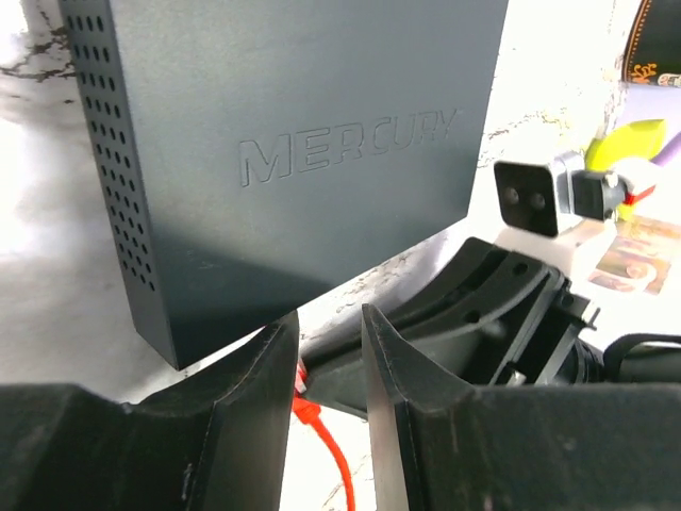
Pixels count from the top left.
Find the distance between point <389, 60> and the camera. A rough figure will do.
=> Roughly 129 millimetres from the viewpoint.
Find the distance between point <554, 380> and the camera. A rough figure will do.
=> Roughly 212 millimetres from the viewpoint.
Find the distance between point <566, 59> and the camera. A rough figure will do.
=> Roughly 315 millimetres from the viewpoint.
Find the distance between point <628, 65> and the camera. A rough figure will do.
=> Roughly 451 millimetres from the viewpoint.
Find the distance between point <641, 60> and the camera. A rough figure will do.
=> Roughly 439 millimetres from the viewpoint.
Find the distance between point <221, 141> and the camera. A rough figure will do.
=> Roughly 94 millimetres from the viewpoint.
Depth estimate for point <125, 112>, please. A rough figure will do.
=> Roughly 78 millimetres.
